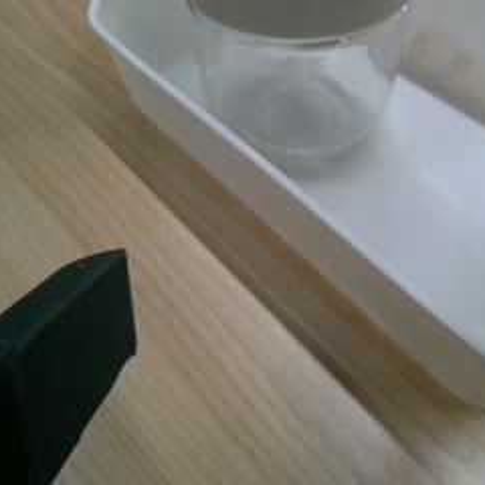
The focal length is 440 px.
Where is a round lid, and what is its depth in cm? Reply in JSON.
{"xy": [277, 21], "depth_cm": 12.6}
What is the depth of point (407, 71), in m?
0.231
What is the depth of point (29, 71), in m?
0.238
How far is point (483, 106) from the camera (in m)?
0.211
